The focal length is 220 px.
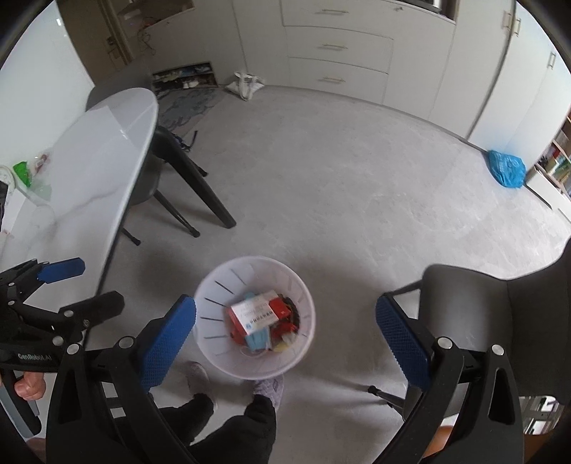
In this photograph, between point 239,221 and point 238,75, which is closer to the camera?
point 239,221

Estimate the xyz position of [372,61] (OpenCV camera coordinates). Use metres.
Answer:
(0.628, -1.236, 1.120)

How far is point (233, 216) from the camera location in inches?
44.59

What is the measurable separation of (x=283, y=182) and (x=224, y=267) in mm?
832

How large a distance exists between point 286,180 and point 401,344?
118.1 cm

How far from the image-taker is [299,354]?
370 millimetres

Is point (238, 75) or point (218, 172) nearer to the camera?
point (218, 172)

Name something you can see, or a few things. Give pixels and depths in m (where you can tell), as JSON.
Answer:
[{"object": "green wrapper", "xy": [21, 171]}, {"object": "white slotted wastebasket", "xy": [221, 285], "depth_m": 0.493}, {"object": "grey chair", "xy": [481, 303]}, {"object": "white table", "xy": [100, 160]}, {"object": "blue face mask", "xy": [255, 338], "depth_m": 0.495}, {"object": "blue bag", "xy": [506, 167]}]

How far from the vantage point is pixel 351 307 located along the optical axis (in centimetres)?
88.4

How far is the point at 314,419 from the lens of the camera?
0.68 metres

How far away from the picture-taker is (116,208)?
0.897 feet

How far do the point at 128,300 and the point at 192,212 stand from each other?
0.65 meters

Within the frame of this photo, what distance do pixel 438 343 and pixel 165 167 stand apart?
1699mm

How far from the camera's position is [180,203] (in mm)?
1212

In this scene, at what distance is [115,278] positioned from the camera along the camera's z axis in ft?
3.40

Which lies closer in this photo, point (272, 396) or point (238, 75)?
point (272, 396)

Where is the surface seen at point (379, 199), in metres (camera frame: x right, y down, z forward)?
(0.508, -0.191, 1.099)

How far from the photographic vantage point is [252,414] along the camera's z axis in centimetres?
50.8
